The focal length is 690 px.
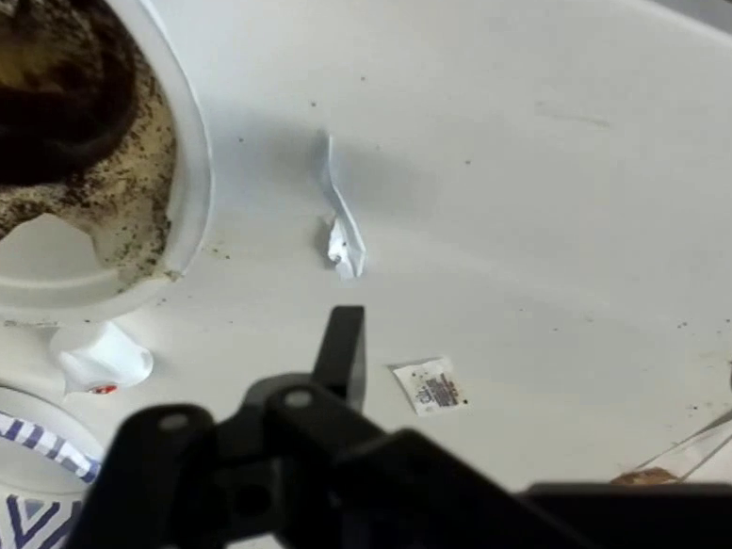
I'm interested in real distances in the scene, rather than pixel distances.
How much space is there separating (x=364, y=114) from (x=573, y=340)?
0.136 m

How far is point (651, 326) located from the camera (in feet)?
0.927

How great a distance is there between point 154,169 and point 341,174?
0.064 metres

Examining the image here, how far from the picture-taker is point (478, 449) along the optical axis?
1.157 feet

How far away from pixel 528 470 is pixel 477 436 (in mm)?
40

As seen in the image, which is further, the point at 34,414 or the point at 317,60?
the point at 34,414

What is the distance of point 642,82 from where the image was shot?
0.704 ft

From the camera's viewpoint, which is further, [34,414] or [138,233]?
[34,414]

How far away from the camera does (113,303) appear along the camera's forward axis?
0.760 feet

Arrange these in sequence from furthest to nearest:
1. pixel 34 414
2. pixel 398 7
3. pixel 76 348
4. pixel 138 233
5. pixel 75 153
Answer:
pixel 34 414, pixel 76 348, pixel 75 153, pixel 138 233, pixel 398 7

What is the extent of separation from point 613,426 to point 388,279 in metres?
0.140

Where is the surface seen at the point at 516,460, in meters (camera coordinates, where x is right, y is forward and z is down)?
(0.079, 0.357, 0.098)

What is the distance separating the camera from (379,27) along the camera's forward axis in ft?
0.706

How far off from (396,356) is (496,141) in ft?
0.387

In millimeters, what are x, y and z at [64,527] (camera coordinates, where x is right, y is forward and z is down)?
(-169, 405, 143)

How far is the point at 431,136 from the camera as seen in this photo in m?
0.237

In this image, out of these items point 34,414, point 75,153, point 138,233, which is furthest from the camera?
point 34,414

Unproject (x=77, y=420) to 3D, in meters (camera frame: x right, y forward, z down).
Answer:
(-0.146, 0.366, 0.075)

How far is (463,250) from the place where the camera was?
0.881 ft

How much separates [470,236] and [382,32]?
0.281ft

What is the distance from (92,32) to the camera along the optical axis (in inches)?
8.92

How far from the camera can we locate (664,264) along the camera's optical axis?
0.260 metres

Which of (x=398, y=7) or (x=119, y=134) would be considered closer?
(x=398, y=7)
